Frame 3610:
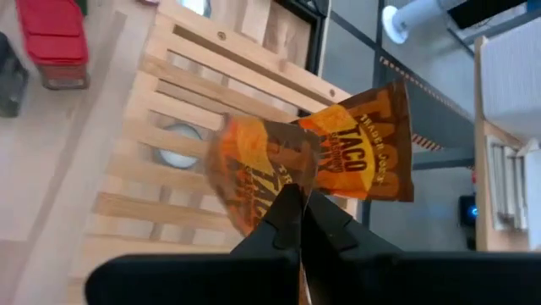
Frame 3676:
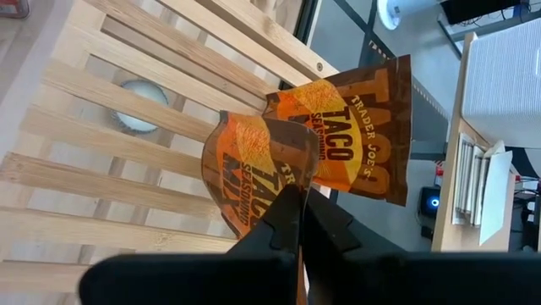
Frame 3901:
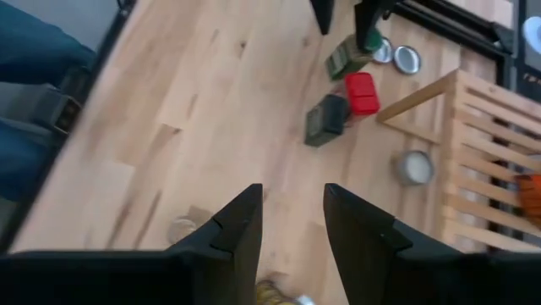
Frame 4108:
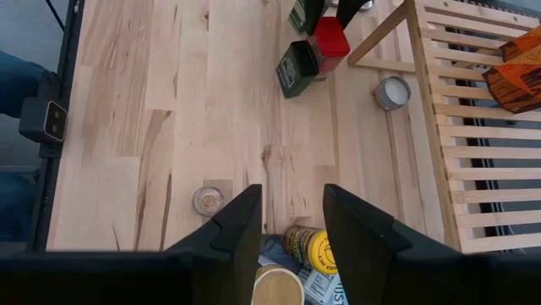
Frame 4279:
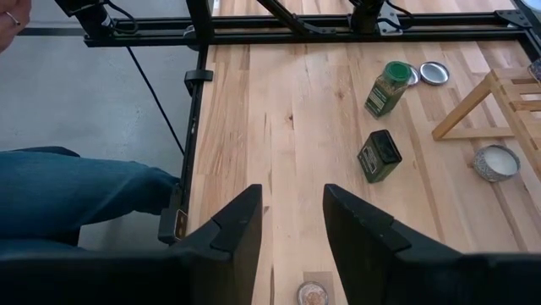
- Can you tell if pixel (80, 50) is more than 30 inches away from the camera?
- yes
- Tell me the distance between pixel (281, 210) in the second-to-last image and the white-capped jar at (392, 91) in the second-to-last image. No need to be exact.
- 12 inches
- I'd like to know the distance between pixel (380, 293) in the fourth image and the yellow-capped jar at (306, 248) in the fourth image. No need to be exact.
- 11 inches
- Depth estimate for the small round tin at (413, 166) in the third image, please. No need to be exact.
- 18 inches
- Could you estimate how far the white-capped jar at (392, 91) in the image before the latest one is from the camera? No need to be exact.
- 20 inches
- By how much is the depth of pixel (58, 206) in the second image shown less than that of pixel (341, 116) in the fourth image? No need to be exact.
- 14 inches
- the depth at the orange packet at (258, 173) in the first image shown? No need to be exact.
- 5 inches
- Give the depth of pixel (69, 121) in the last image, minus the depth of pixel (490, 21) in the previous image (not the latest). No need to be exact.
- 40 inches
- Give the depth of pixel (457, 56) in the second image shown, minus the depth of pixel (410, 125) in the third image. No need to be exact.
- 88 inches
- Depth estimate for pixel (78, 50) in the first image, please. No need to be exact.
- 10 inches
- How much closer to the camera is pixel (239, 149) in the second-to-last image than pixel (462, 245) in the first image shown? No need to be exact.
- 69 inches
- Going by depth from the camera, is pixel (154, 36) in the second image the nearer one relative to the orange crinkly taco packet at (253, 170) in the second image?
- no
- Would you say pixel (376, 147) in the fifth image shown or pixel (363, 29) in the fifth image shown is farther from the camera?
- pixel (363, 29) in the fifth image shown
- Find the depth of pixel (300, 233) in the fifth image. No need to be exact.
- 17 inches
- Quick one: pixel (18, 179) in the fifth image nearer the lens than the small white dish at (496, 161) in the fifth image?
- no
